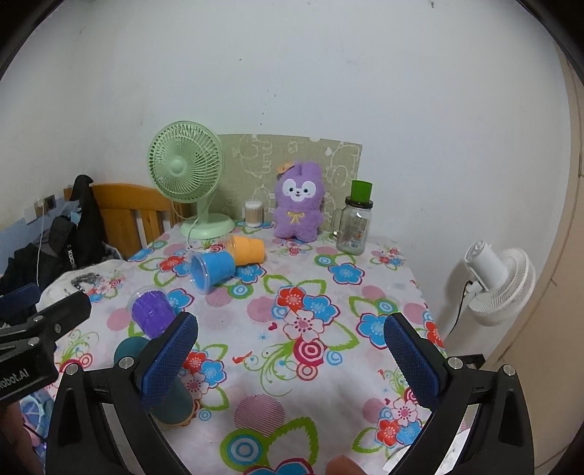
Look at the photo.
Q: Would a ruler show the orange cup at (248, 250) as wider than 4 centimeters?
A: yes
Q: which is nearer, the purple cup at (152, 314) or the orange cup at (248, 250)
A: the purple cup
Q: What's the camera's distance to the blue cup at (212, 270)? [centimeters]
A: about 39 centimeters
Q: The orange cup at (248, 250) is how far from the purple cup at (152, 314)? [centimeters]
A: about 25 centimeters
